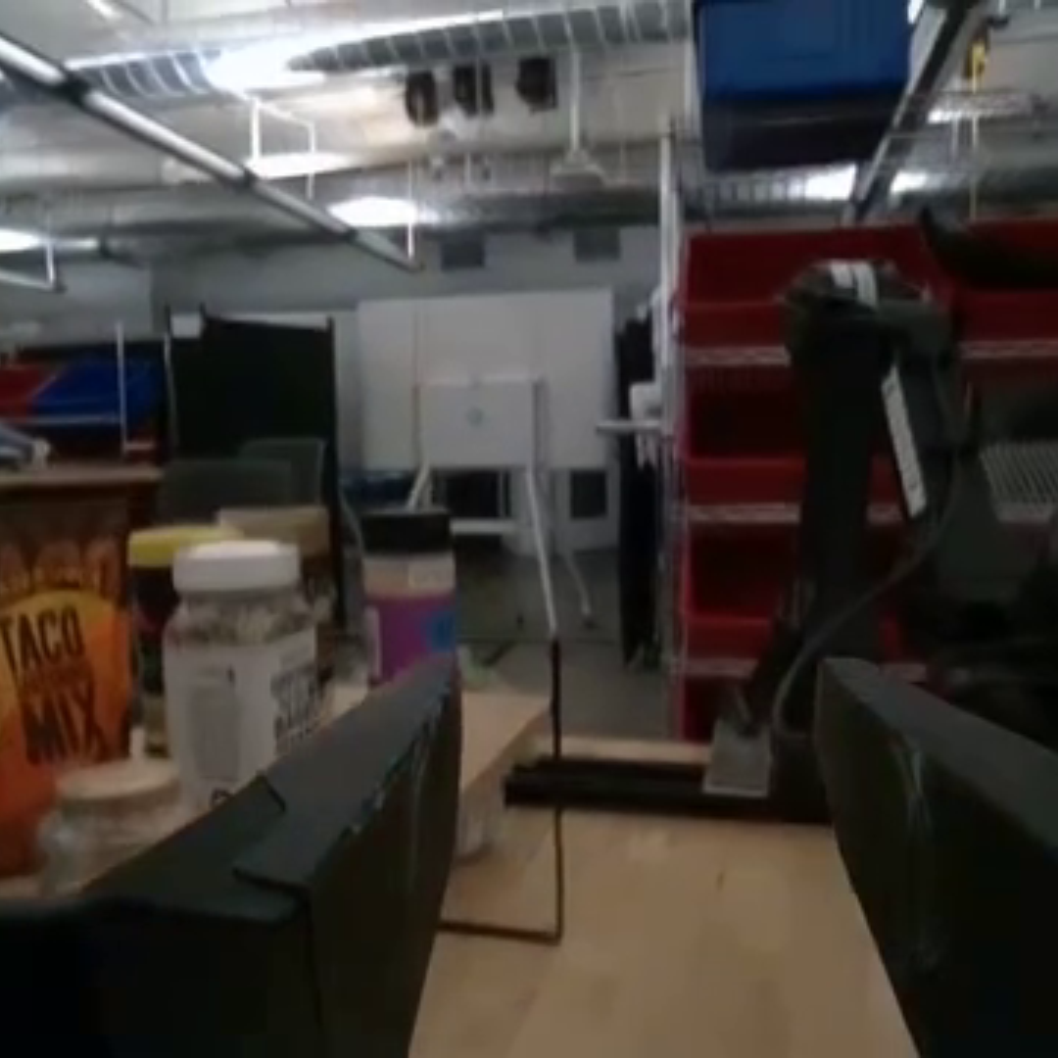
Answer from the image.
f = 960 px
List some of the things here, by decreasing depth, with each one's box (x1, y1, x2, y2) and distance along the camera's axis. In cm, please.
- whiteboard: [420, 373, 538, 470]; 525.9 cm
- whiteboard: [359, 288, 614, 470]; 523.6 cm
- blue plastic bin: [32, 359, 159, 423]; 505.3 cm
- red plastic bin: [679, 370, 896, 505]; 216.9 cm
- clear spice jar: [165, 541, 326, 808]; 32.0 cm
- clear spice jar: [38, 758, 194, 893]; 22.0 cm

